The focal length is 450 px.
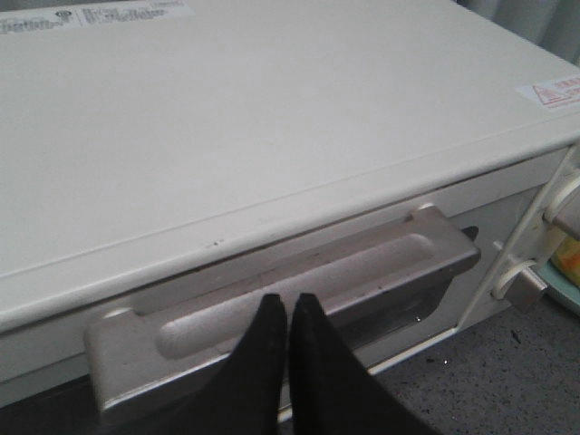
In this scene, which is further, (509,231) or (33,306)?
(509,231)

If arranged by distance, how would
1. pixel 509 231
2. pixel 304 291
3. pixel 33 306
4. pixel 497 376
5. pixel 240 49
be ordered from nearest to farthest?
pixel 33 306 → pixel 304 291 → pixel 240 49 → pixel 509 231 → pixel 497 376

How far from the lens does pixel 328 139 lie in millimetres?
170

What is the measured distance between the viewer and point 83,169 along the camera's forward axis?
0.483ft

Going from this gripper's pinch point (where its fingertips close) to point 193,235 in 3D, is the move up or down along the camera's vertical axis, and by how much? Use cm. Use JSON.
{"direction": "up", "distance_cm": 2.3}

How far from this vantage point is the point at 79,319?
0.402 ft

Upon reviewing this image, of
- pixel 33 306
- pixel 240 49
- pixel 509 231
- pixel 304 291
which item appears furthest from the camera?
pixel 509 231

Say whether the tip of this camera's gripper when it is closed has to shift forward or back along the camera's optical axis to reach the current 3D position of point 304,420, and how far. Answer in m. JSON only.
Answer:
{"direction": "back", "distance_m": 0.048}

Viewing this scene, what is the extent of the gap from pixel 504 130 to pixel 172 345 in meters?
0.151

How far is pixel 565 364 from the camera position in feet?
1.118

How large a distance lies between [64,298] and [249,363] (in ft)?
0.209

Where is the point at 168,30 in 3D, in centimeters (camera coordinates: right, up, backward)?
(-6.2, 8.5, -22.7)

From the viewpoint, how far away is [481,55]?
235 millimetres

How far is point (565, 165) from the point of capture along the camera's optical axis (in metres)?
0.219

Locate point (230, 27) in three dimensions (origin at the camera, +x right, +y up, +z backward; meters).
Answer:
(-0.031, 0.090, -0.236)

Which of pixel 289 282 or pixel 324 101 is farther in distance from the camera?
pixel 324 101

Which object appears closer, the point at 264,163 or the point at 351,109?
the point at 264,163

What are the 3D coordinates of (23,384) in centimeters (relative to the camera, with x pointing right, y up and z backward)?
(-8.1, -5.6, -13.7)

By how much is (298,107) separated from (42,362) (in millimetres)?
125

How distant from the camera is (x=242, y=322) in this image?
0.129 m

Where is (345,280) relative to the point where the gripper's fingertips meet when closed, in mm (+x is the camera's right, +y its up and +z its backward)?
(18, 7, -27)

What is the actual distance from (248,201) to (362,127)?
0.204 feet

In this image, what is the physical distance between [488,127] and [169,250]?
13.7 centimetres

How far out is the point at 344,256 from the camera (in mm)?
150

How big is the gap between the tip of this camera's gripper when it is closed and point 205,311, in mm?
29

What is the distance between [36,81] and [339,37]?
146 mm

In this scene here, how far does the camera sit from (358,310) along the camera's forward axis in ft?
0.461
